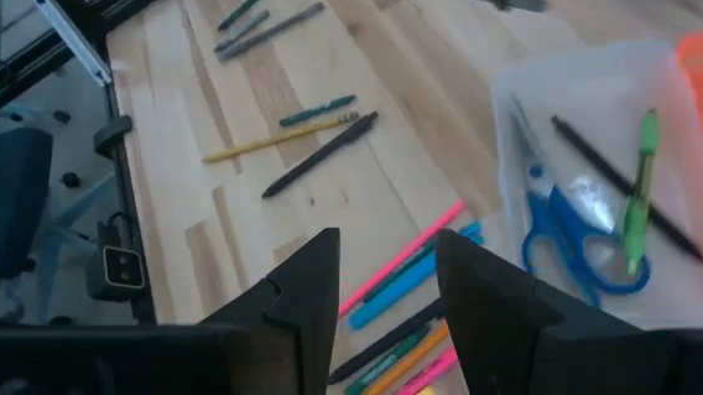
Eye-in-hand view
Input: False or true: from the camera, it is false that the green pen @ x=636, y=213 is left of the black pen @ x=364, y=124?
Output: true
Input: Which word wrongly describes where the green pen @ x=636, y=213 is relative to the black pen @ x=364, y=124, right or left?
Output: left
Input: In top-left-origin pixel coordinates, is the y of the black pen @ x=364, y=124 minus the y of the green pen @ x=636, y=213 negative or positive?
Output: negative
